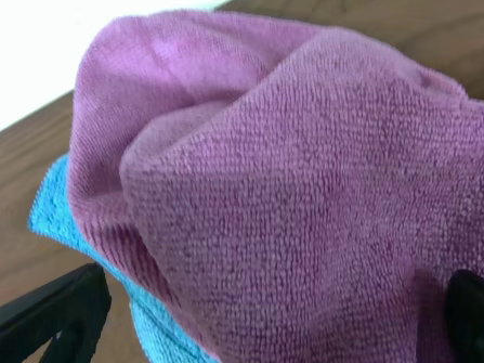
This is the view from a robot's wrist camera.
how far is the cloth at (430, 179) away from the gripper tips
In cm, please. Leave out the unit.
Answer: 5.5
